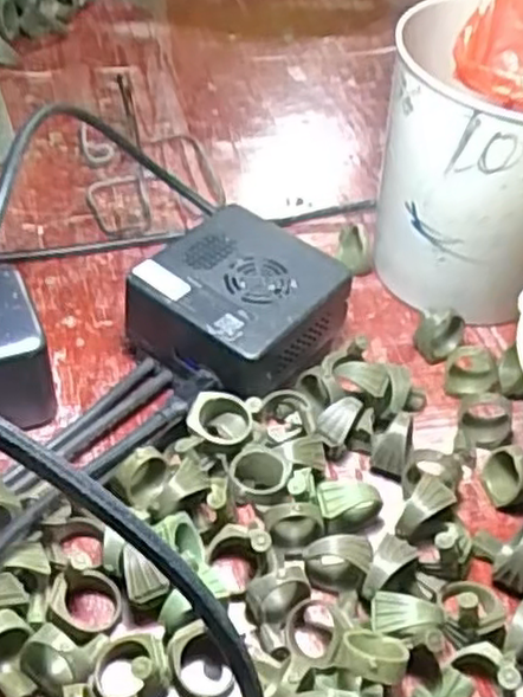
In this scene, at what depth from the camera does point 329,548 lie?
1.010 feet

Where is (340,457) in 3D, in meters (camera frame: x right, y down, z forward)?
(0.034, 0.048, 0.363)

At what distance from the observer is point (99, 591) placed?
0.307 metres

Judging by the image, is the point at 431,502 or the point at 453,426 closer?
the point at 431,502

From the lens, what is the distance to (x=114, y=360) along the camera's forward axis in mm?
393

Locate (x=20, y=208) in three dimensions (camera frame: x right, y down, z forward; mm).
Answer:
(-132, -76, 461)

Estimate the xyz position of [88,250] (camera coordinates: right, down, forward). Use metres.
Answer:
(-0.091, -0.051, 0.440)

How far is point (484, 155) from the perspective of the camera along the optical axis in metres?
0.359

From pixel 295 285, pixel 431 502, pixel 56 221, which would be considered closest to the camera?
pixel 431 502

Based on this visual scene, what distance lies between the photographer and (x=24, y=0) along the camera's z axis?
559 millimetres

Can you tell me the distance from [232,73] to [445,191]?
26.4 cm

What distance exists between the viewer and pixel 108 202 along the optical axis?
471 millimetres

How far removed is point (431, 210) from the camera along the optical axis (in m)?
0.393

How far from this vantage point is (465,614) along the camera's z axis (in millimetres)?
297

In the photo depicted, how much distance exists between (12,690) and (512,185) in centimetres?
28.3

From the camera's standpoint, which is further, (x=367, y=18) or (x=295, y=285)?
(x=367, y=18)

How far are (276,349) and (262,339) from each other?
0.036 feet

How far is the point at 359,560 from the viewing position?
1.001 feet

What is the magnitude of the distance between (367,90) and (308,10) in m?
0.120

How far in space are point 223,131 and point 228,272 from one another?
0.196m

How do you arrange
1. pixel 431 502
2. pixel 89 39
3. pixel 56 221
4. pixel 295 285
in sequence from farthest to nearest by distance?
pixel 89 39, pixel 56 221, pixel 295 285, pixel 431 502

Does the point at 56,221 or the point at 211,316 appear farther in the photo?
the point at 56,221

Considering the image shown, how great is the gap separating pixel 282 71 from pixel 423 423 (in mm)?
318
